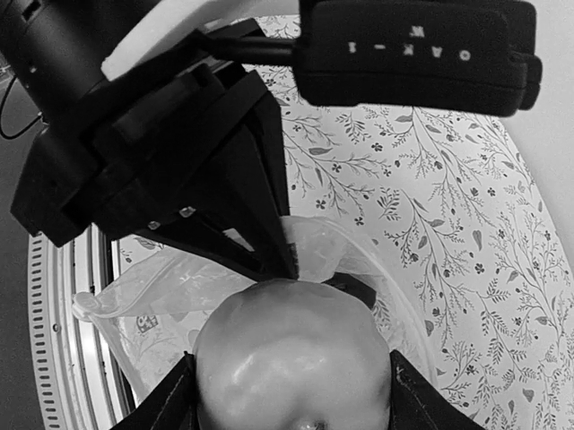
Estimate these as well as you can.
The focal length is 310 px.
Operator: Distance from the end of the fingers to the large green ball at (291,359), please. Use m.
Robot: 0.027 metres
